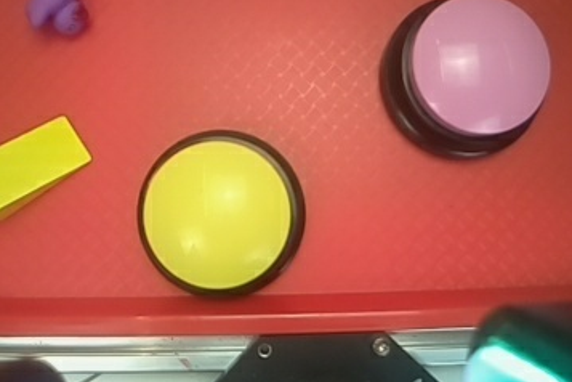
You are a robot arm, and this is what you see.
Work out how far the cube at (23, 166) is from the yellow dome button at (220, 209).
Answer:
11.0 cm
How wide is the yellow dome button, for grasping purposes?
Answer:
8.0 cm
